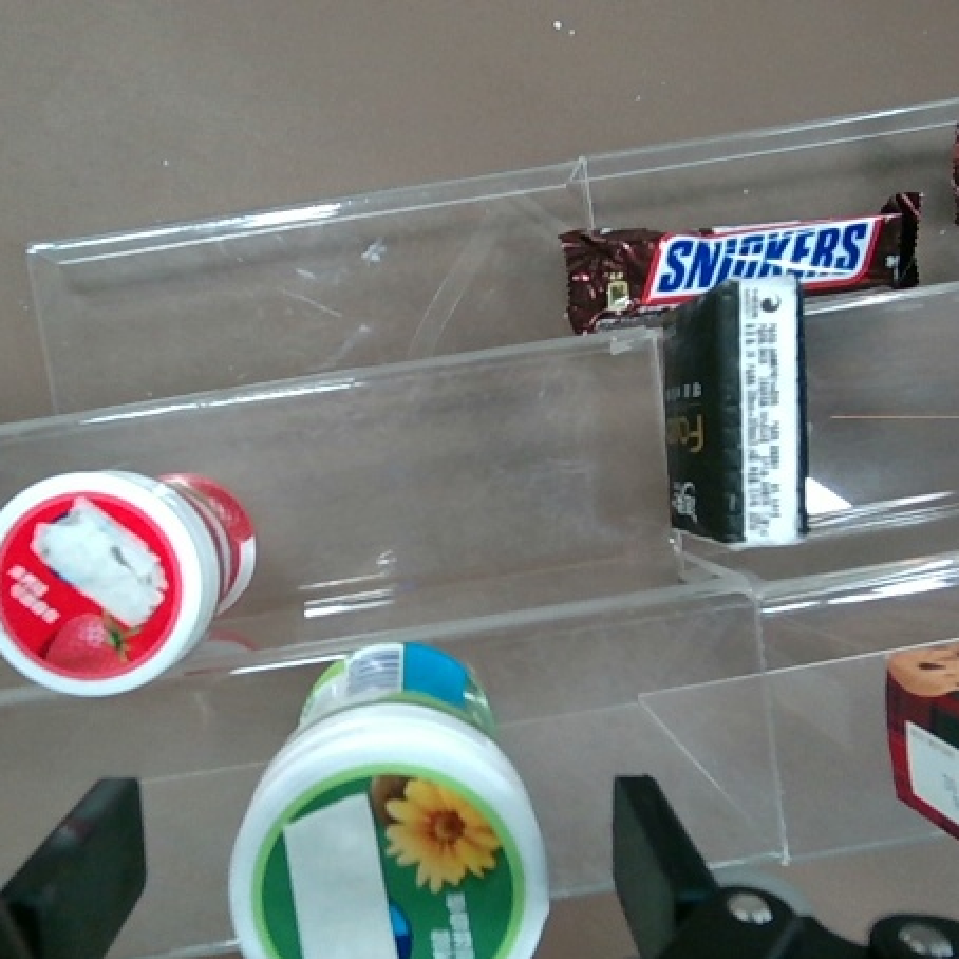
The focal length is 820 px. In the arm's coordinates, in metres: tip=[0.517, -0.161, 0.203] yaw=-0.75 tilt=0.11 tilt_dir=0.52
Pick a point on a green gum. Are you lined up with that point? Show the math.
Green gum: pixel (387, 854)
Spot straight below the gripper: (381, 787)
Error right in the image: about 0.002 m
Error up in the image: about -0.004 m
Image right, in the arm's axes = (cos(yaw), sin(yaw)) = (cos(-0.75), sin(-0.75)) = (0.732, -0.682)
Image up, in the arm's axes = (-sin(yaw), cos(yaw)) = (0.682, 0.732)
Move = error right * image right + error up * image up = 0.002 * (0.732, -0.682) + (-0.004) * (0.682, 0.732) = (-0.001, -0.004) m
Goal = tip + move = (0.517, -0.161) + (-0.001, -0.004) = (0.516, -0.165) m
Length of the move = sqrt((-0.001)^2 + (-0.004)^2) = 0.004 m
Lined up (within 0.02 m)? 0.004 < 0.02, so yes
